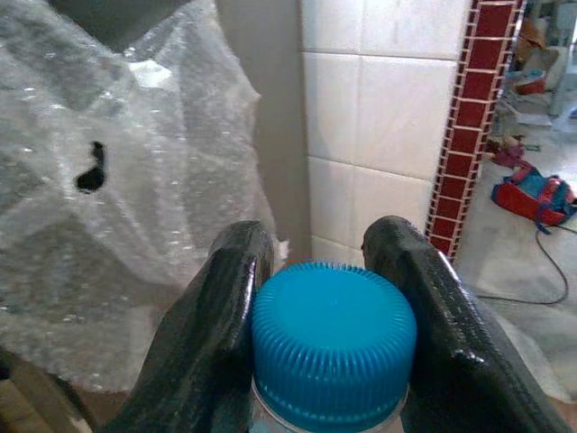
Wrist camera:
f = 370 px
Looking through the camera, the blue cap near (x=333, y=343) is about 59 millimeters away.
The camera is separated from point (x=279, y=314) by 64 millimeters.
From where the picture was taken, point (x=121, y=293) is about 366 millimeters away.
